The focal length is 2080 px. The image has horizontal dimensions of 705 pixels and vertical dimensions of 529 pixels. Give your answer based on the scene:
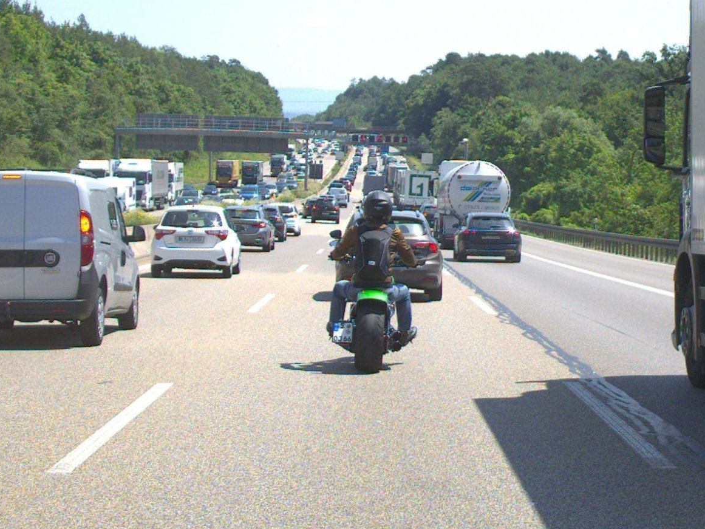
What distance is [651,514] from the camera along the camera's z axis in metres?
10.5

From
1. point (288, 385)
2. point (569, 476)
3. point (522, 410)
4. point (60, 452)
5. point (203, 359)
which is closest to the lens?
point (569, 476)

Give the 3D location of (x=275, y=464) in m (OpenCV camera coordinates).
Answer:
(-0.46, 1.19, 12.50)

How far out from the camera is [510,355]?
2175 cm

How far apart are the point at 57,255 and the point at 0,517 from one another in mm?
11410

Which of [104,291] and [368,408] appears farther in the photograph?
[104,291]

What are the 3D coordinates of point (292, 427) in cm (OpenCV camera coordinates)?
(-42, 112, 1451)

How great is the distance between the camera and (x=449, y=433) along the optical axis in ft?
46.6

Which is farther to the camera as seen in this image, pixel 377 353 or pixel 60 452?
pixel 377 353

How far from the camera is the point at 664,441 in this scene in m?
13.8

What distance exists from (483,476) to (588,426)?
2.87 metres

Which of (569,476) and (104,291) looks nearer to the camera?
(569,476)

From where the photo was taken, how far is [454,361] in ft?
68.4

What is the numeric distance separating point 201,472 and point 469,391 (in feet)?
18.4

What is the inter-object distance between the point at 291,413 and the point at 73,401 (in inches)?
79.1

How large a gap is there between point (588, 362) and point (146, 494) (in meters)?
10.0

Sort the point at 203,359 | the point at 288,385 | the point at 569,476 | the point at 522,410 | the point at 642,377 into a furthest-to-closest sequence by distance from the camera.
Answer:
the point at 203,359 → the point at 642,377 → the point at 288,385 → the point at 522,410 → the point at 569,476

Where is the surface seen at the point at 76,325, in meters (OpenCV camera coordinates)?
(-2.92, 0.64, 22.13)

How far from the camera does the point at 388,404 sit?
1616cm

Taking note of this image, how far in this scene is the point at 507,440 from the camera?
1379 cm

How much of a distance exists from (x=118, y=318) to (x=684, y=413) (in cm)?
890

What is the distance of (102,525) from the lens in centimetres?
1007

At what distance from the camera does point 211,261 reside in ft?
139
